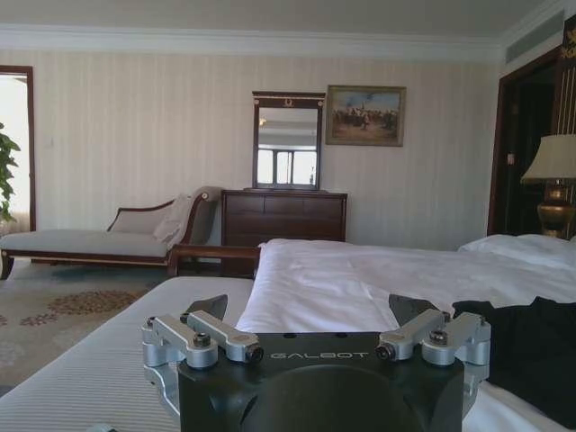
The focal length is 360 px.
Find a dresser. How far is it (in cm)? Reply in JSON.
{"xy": [256, 215], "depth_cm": 321.4}
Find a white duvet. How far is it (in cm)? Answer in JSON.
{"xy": [312, 285], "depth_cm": 100.0}
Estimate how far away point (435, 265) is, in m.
1.25
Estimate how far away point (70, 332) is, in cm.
204.6
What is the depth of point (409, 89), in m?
3.57
